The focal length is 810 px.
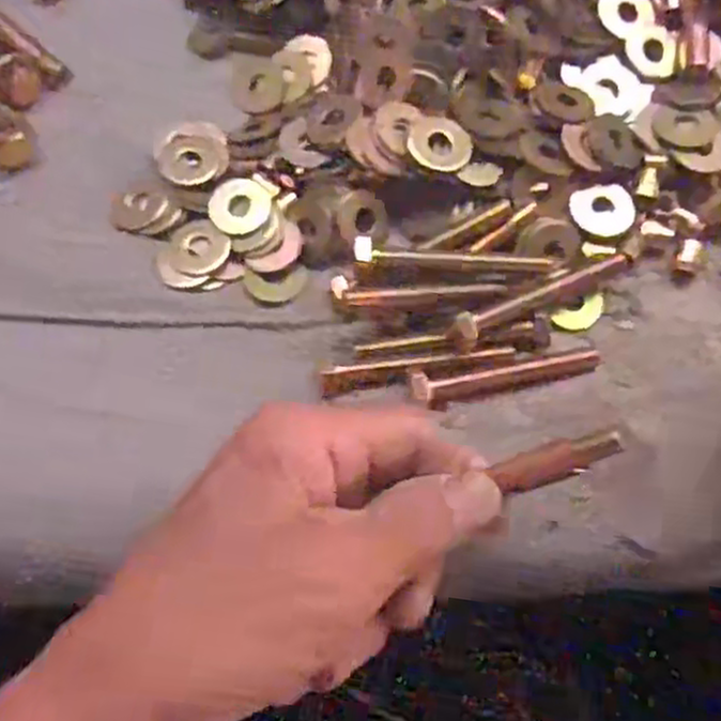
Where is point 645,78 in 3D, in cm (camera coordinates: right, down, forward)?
(10.1, -10.0, 28.7)

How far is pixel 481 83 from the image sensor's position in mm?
276

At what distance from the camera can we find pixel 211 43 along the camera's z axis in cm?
31.9

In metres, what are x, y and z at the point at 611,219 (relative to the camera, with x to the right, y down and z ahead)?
(0.085, -0.048, 0.275)

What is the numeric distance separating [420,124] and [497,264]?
2.07 inches

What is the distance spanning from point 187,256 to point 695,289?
174 mm

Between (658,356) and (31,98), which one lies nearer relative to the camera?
(658,356)

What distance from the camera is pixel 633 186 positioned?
10.90 inches

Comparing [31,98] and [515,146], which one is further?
[31,98]

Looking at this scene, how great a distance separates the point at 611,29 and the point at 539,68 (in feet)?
0.103

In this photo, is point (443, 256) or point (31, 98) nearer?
point (443, 256)

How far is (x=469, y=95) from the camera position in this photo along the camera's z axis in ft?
0.898

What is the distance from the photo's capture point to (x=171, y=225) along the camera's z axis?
282 mm

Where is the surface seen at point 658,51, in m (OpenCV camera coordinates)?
(0.105, -0.109, 0.286)

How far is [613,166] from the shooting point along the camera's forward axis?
0.909 feet

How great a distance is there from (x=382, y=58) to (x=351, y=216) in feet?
0.190

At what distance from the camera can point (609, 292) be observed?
27.6 cm

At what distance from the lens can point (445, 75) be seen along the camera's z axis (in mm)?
275

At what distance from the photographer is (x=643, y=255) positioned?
10.96 inches

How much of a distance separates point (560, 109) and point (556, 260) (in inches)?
2.07

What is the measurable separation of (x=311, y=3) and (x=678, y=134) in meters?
0.141
